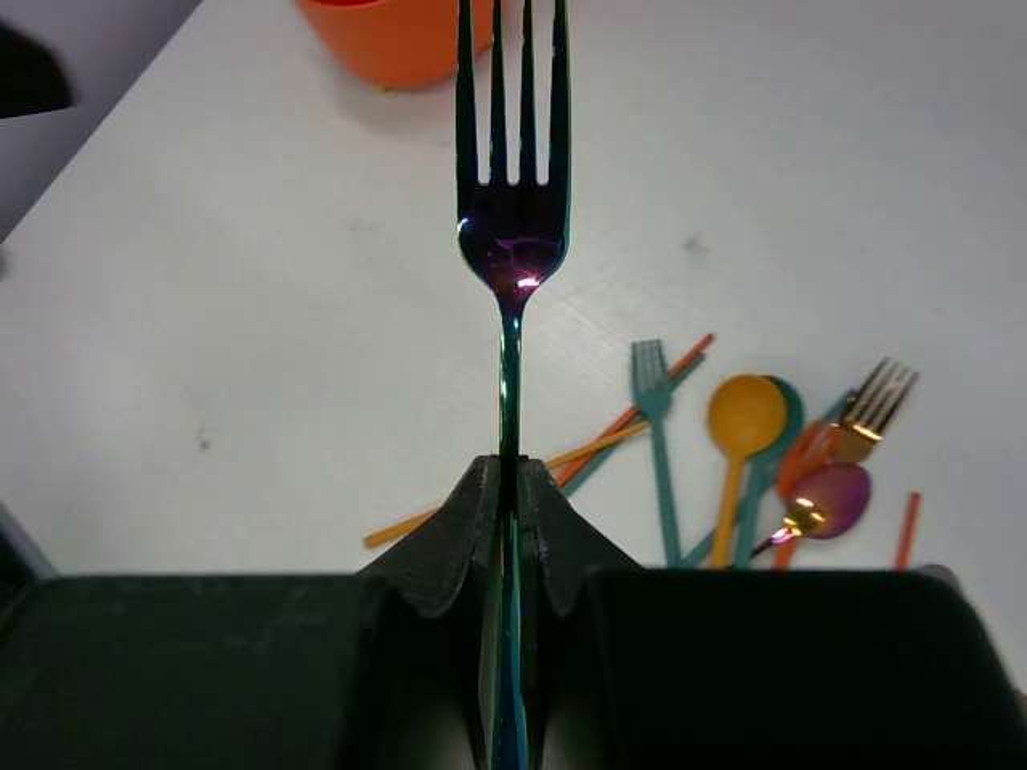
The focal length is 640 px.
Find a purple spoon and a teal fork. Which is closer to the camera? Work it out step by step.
Purple spoon: pixel (828, 498), depth: about 33.2 cm
Teal fork: pixel (650, 376), depth: about 37.5 cm
Comparison: 33.2 < 37.5
Closer: purple spoon
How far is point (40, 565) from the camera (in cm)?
44.7
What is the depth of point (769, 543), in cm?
34.0
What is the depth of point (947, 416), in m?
0.34
